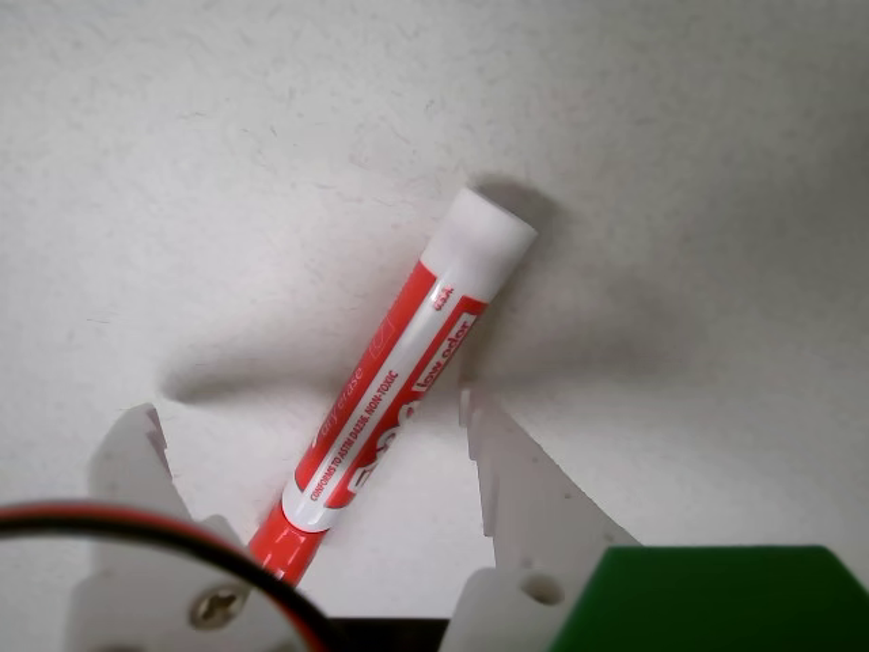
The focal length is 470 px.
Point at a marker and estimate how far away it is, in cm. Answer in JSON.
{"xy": [481, 241], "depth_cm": 8.8}
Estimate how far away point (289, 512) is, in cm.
11.3
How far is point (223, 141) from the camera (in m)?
0.09
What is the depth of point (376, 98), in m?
0.09
